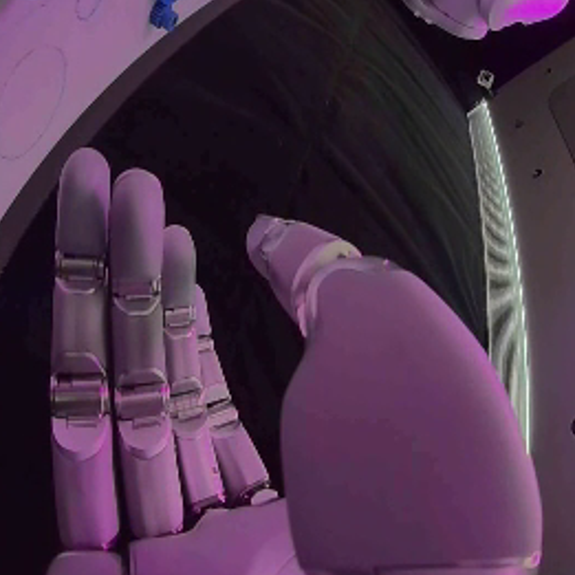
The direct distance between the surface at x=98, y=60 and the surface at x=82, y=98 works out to 0.027 meters.
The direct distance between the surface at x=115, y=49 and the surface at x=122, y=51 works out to 0.011 meters.
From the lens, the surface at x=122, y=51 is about 0.208 meters away.
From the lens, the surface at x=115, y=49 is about 0.198 meters away.
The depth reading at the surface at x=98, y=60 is 0.184 meters.
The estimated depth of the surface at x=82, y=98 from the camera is 0.189 meters.
